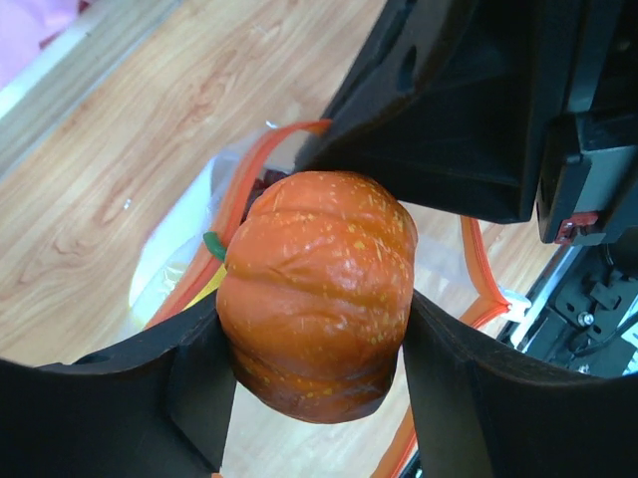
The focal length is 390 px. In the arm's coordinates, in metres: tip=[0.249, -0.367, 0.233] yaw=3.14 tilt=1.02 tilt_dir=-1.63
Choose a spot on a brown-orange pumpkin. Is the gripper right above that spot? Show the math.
Brown-orange pumpkin: pixel (315, 291)
Spot straight below the gripper: (323, 290)
Error right in the picture ≈ -0.006 m
Error up in the picture ≈ -0.001 m
Picture right, in the arm's axes = (cos(yaw), sin(yaw)) = (cos(3.14), sin(3.14)) = (-1.000, 0.002)
Picture up, in the arm's axes = (-sin(yaw), cos(yaw)) = (-0.002, -1.000)
Move = error right * picture right + error up * picture up = -0.006 * (-1.000, 0.002) + (-0.001) * (-0.002, -1.000) = (0.006, 0.001) m
New position = tip + move = (0.249, -0.367) + (0.006, 0.001) = (0.255, -0.366) m
Distance to move = sqrt(0.006^2 + 0.001^2) = 0.006 m
Lined up (within 0.02 m)? 0.006 < 0.02, so yes
